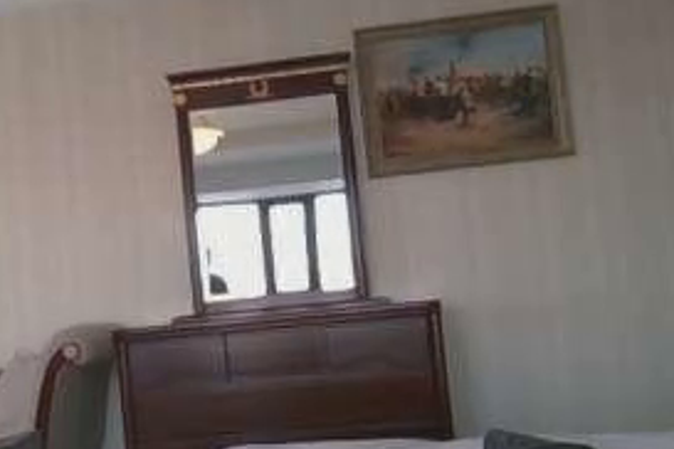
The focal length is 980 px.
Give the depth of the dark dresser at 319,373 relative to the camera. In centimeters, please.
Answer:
333.3 cm
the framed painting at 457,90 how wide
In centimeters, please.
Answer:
78.2 cm
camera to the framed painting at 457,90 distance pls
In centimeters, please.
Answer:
378.3 cm
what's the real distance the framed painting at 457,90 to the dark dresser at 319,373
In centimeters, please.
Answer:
127.4 cm
